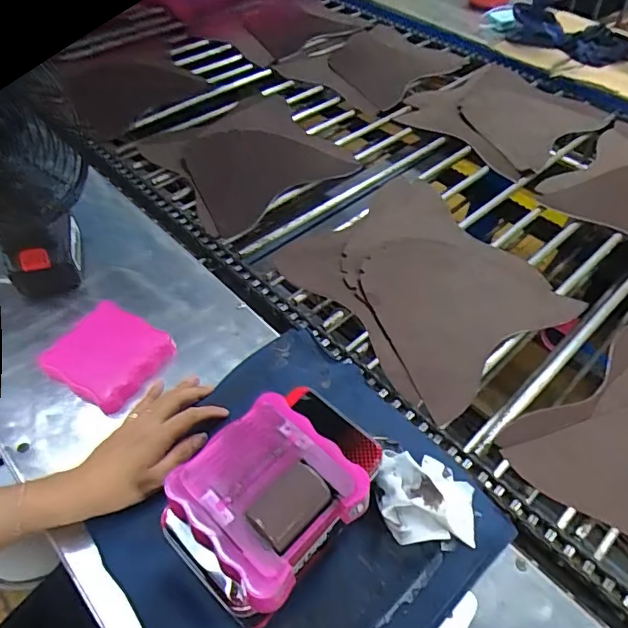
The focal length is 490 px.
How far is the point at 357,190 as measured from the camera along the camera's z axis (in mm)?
802

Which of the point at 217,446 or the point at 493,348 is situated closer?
the point at 217,446

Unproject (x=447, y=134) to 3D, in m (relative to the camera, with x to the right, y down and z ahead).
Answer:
(0.244, -0.328, 0.901)

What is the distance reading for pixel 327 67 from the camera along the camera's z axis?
114.7cm

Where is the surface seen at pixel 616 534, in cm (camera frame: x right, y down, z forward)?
(28.3, 20.7, 46.2)

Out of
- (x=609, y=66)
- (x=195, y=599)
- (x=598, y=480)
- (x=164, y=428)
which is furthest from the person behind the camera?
(x=609, y=66)

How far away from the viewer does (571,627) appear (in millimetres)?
407

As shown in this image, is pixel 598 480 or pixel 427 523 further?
pixel 598 480

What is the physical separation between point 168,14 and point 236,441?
1.218m

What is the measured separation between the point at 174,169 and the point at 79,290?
0.282m

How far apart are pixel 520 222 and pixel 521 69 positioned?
469 mm

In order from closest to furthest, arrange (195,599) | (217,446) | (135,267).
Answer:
(217,446) < (195,599) < (135,267)

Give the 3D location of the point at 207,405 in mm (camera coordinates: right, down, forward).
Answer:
(-105, 91, 489)

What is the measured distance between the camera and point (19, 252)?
566 millimetres

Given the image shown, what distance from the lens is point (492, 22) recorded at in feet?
3.662

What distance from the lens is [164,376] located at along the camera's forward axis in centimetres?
53.5

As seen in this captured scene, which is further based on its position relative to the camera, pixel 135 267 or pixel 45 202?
pixel 135 267

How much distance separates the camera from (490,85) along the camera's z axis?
1024 millimetres

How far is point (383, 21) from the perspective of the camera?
118.8 cm

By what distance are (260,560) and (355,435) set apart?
128mm

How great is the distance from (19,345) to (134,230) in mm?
218

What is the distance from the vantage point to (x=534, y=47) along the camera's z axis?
109.3cm

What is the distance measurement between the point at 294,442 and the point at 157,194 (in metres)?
0.547
